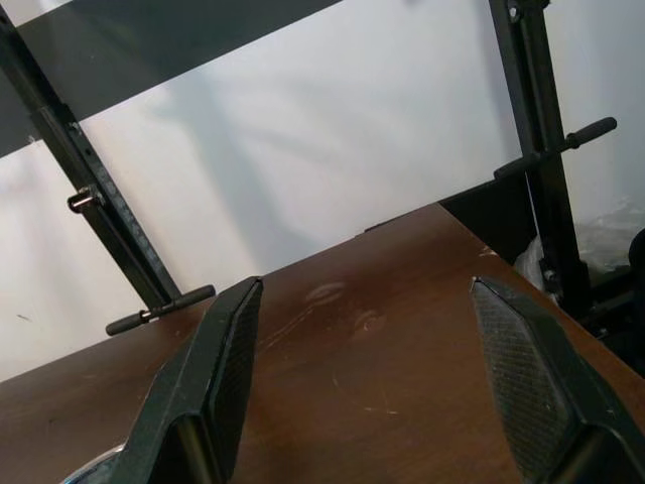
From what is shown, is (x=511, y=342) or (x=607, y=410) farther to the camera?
(x=511, y=342)

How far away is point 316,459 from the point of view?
0.241 m

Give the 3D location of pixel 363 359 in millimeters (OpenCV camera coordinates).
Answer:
(32, 93, 306)

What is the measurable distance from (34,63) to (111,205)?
9.92 inches

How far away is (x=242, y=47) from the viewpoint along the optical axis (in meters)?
0.801

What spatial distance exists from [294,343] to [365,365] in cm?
9.0

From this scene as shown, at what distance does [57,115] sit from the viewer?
67.9 centimetres

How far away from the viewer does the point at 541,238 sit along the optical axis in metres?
0.862

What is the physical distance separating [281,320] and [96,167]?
0.510 metres

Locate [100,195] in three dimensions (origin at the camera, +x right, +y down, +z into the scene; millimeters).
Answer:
(-383, -71, 705)

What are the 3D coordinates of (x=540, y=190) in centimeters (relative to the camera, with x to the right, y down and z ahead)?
(43.1, -9.0, 79.4)

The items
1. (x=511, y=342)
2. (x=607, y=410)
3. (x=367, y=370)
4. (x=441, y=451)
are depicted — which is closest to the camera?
(x=607, y=410)

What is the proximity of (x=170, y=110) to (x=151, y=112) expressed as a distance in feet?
0.128

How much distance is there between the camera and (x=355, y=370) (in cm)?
29.8

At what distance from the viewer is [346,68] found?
0.823m

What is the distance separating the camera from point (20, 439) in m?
0.425

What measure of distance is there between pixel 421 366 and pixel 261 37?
0.729 meters

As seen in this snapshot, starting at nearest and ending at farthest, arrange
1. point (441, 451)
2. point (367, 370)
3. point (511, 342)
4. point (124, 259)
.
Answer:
1. point (511, 342)
2. point (441, 451)
3. point (367, 370)
4. point (124, 259)

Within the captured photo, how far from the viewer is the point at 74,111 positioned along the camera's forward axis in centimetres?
81.8

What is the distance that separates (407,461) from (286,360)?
0.514 feet

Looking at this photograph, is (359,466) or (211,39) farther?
(211,39)

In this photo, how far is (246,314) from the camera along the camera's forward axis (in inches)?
3.62

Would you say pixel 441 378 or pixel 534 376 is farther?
pixel 441 378
